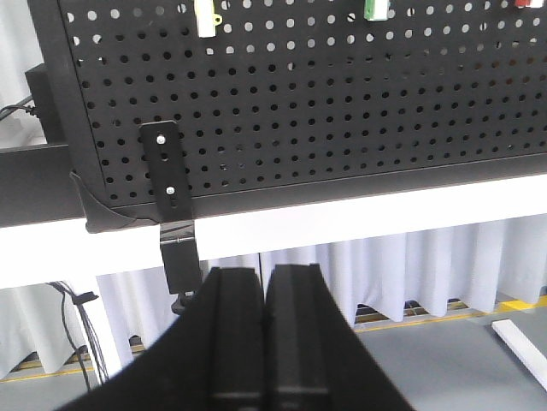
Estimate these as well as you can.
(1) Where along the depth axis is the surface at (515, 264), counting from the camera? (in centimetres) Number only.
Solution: 140.6
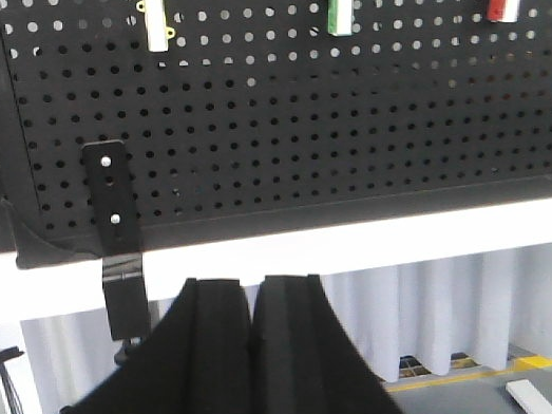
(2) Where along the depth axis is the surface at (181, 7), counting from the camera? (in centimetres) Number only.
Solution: 34.5
